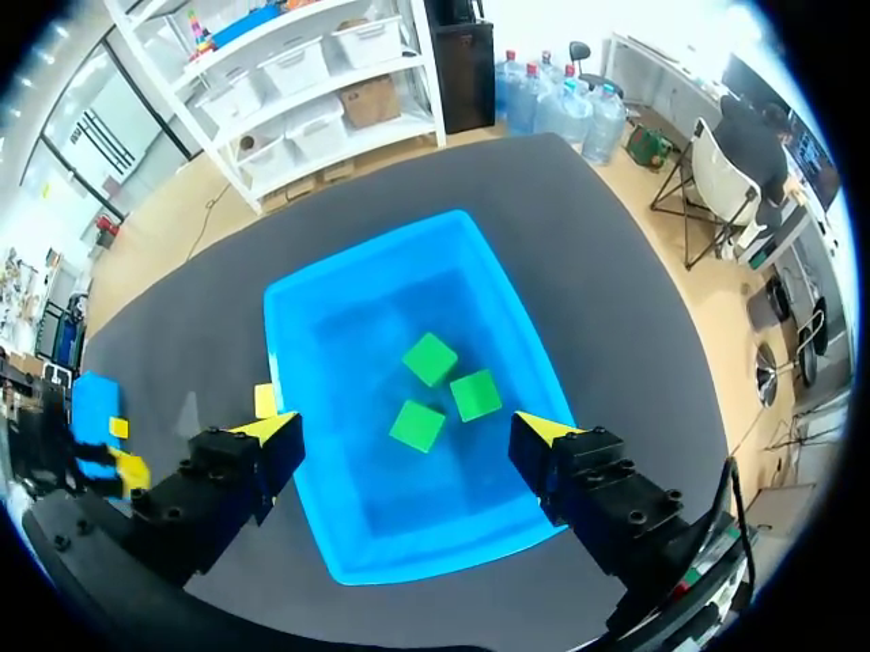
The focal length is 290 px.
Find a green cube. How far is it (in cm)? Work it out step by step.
Location: (476, 393)
Opposite edges: (455, 403), (495, 388)
Size in pixels = sqrt((495 - 455)^2 + (403 - 388)^2) = 43 px
Physical size: about 2.9 cm
Distance = focal length * physical size / size in pixels = 290 * 2.9 / 43 = 19.6 cm
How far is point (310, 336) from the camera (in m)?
0.253
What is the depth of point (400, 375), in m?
0.233
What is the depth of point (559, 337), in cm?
22.6
